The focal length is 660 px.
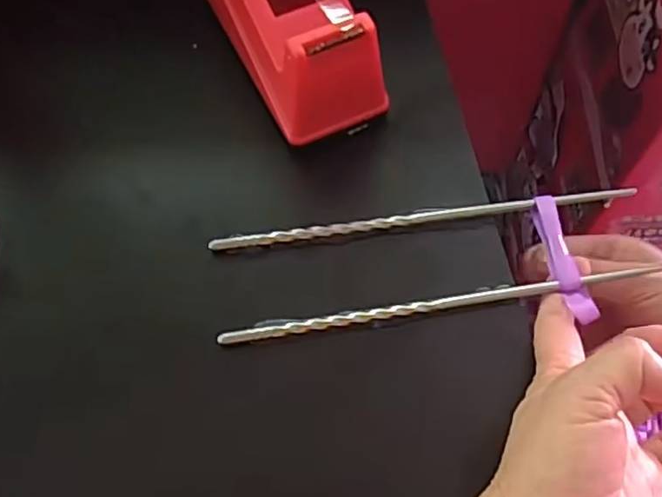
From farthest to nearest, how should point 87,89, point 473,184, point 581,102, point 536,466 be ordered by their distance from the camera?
point 581,102 > point 87,89 > point 473,184 > point 536,466

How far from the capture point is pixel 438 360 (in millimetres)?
321

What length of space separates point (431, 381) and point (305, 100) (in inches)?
5.98

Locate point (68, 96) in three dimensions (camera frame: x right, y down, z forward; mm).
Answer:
(-205, -119, 525)

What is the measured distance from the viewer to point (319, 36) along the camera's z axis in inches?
12.18

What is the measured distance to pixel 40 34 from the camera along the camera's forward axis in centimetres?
50.1

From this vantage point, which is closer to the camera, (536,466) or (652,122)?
(536,466)

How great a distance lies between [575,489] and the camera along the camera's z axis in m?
0.220

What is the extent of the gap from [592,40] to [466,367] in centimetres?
39.2

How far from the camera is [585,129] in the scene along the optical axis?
0.595 meters

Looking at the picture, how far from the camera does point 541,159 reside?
0.731m

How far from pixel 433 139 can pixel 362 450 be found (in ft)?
0.565

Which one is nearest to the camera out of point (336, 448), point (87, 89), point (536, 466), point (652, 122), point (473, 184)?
point (536, 466)

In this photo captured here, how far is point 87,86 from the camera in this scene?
0.530 meters

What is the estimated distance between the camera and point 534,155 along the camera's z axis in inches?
29.80

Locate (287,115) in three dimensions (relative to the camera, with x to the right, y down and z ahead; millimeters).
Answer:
(-23, -70, 344)

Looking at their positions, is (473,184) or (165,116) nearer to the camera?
(473,184)

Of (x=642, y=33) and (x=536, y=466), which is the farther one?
(x=642, y=33)

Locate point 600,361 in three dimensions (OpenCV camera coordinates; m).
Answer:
(0.101, 0.042, 0.242)

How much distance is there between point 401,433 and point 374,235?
98mm

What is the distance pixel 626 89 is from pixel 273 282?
0.346 metres

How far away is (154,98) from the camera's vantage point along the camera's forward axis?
0.559 m

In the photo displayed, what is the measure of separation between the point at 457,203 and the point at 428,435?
12.1cm
